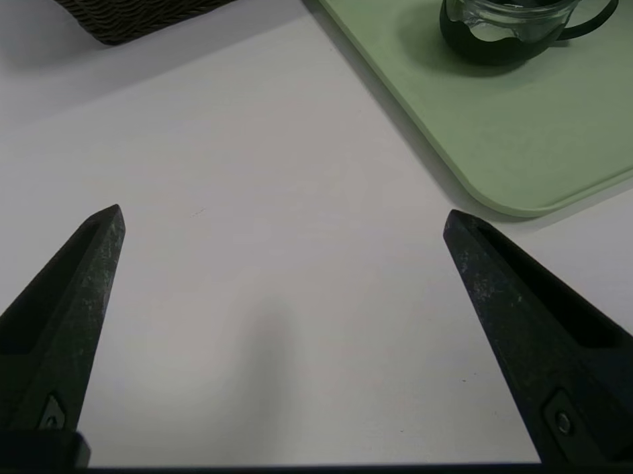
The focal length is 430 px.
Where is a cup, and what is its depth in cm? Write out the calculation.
Location: (503, 25)
Opposite edges: (440, 28), (597, 28)
Span in pixels = 597 − 440 = 157 px
True span ≈ 9.4 cm
Depth = focal length × true span ÷ span in pixels = 430 × 9.4 ÷ 157 = 25.7 cm
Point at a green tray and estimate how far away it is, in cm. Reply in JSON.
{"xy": [550, 127], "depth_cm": 25.8}
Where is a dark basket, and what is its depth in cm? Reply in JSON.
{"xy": [121, 15], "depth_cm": 32.2}
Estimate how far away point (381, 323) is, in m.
0.224
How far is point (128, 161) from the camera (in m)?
0.294
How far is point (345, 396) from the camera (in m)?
0.210
